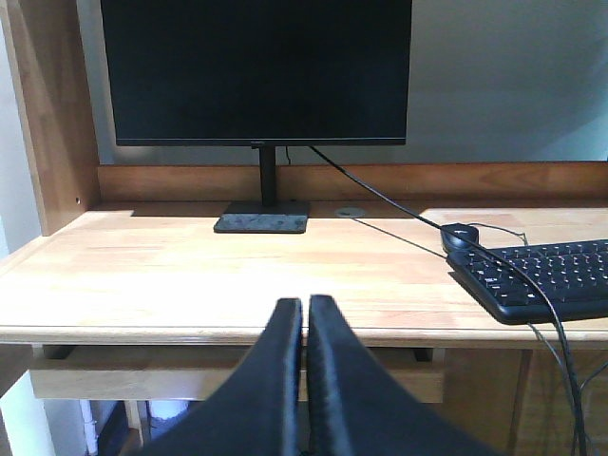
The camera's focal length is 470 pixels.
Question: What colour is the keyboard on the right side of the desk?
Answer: The keyboard is black.

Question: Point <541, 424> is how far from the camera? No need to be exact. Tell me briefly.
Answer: It's about 25in away.

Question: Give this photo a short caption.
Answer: A wooden desk with computer gear

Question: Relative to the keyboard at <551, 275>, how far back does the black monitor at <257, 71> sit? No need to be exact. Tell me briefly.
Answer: Something like 9in.

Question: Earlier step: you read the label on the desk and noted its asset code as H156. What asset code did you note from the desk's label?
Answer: The asset code was H156.

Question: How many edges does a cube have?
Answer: Twelve edges

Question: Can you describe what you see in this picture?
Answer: A black monitor stands on a light wooden desk, with a black keyboard and some cables on the right and dark gripper fingers at the bottom.

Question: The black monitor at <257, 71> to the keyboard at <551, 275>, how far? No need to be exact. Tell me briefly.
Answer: approx 23in

